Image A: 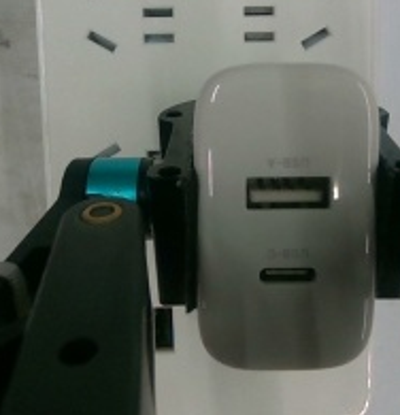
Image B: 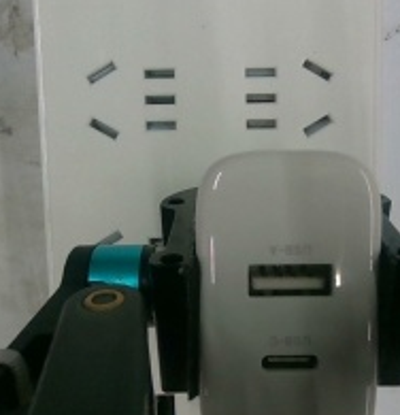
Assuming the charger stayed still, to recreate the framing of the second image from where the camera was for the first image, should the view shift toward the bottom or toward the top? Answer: Toward the top
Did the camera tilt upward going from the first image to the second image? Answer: Yes
